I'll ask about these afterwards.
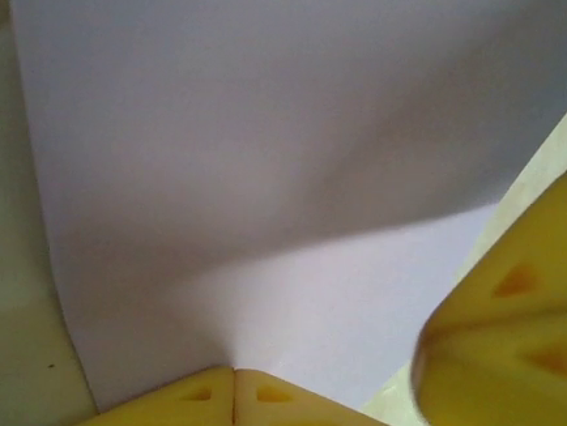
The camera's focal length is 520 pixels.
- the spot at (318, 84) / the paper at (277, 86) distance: 1 centimeter
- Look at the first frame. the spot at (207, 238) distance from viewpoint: 8 centimeters
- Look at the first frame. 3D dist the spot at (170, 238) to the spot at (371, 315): 7 centimeters
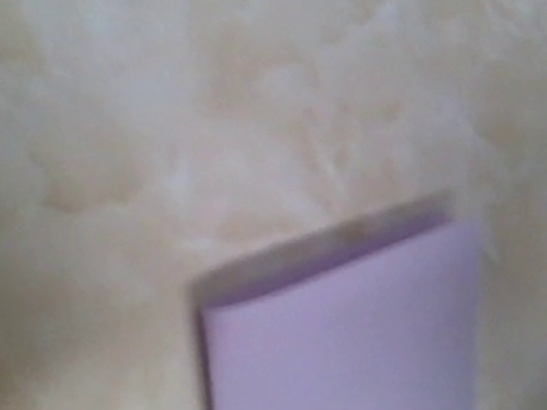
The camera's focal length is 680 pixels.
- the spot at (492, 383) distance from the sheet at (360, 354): 7 centimeters
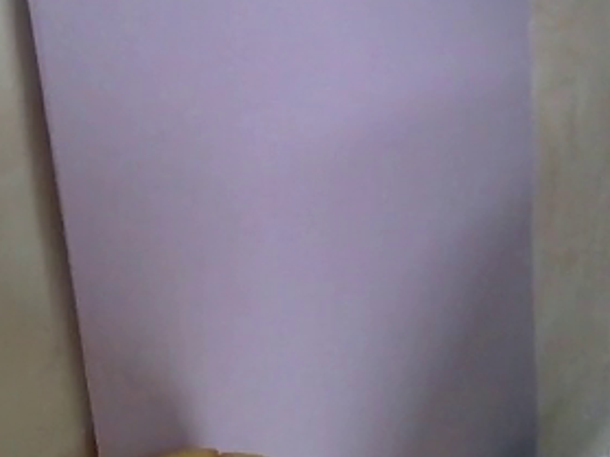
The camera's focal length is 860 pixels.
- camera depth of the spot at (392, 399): 13 centimeters
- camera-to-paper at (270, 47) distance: 10 centimeters
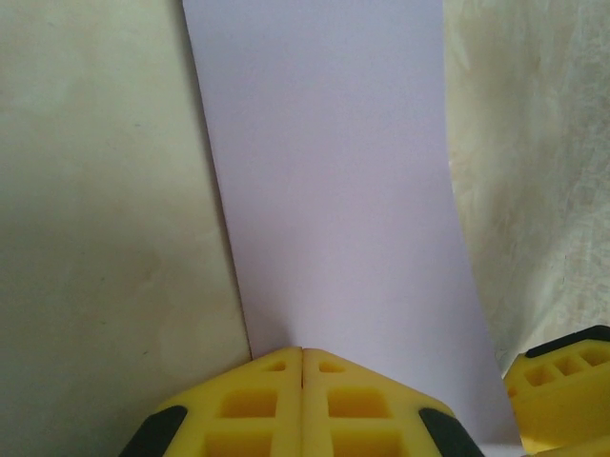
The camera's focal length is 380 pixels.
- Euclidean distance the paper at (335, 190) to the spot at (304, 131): 2 centimeters
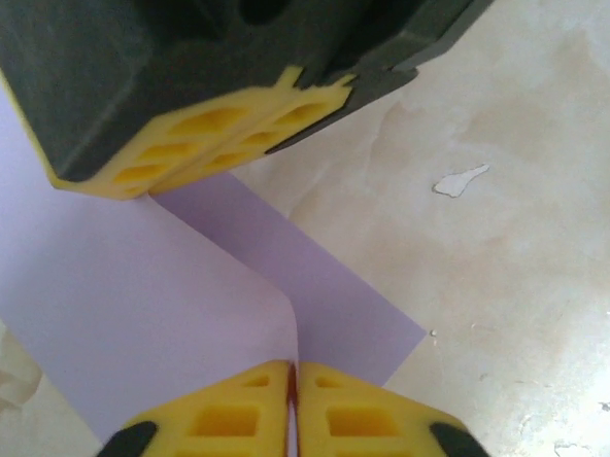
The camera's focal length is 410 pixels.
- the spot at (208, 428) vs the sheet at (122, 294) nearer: The spot at (208, 428)
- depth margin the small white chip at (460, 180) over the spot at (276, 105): 6 centimeters
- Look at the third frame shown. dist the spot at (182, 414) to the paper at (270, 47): 4 centimeters
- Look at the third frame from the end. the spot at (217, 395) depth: 10 centimeters
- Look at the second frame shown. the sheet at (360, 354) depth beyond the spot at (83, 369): 5 centimeters
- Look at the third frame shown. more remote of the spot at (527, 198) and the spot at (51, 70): The spot at (527, 198)
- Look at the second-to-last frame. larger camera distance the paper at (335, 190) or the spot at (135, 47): The paper at (335, 190)
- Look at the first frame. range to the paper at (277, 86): 8 centimeters
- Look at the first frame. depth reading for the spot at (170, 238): 7 centimeters
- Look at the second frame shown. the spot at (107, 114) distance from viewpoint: 11 centimeters
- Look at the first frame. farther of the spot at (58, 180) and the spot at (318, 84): The spot at (318, 84)
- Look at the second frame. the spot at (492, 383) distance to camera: 21 centimeters
